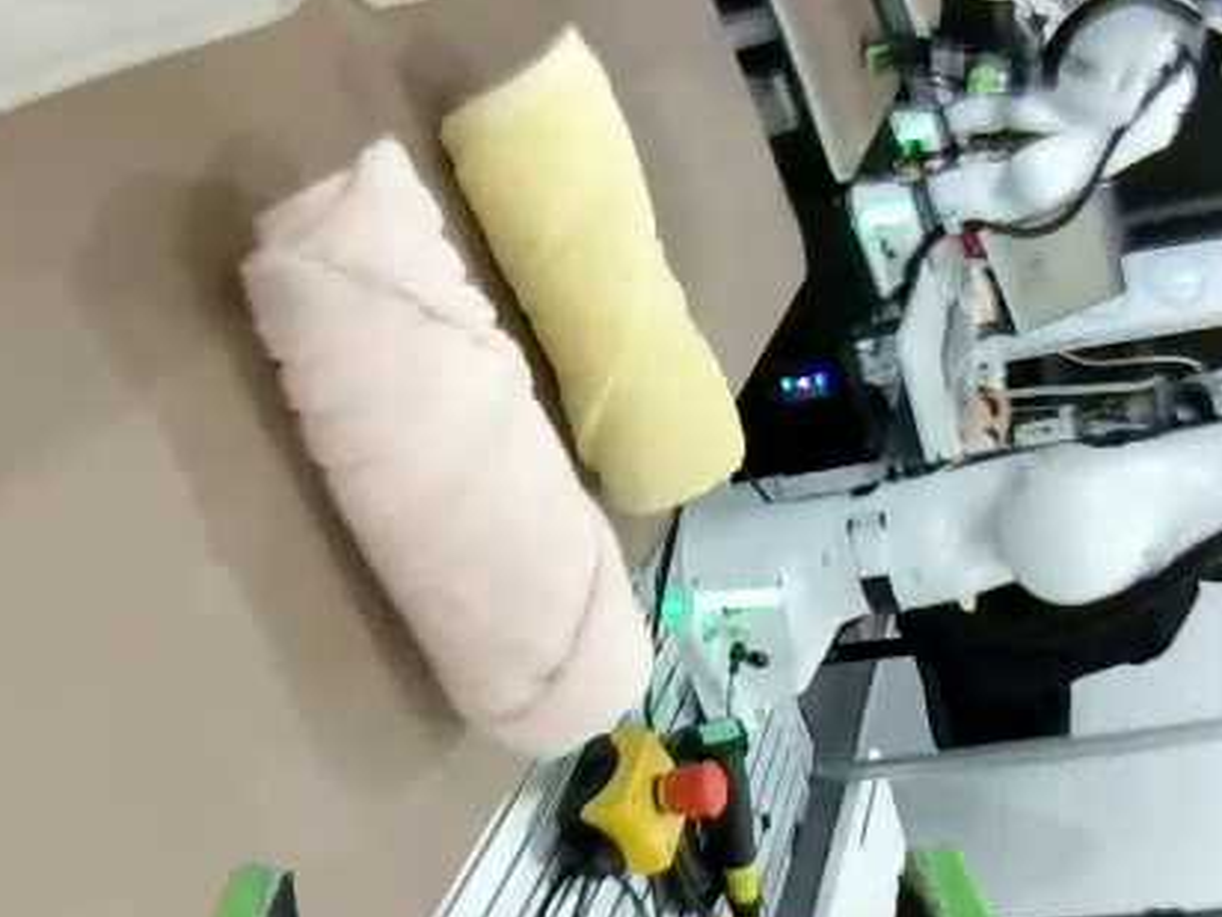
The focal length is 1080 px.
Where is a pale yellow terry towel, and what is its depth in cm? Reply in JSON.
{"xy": [547, 167], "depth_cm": 43.6}
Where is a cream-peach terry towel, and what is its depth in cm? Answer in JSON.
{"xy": [470, 508], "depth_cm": 34.1}
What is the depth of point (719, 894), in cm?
88.6
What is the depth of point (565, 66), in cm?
42.4
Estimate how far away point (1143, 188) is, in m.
3.681
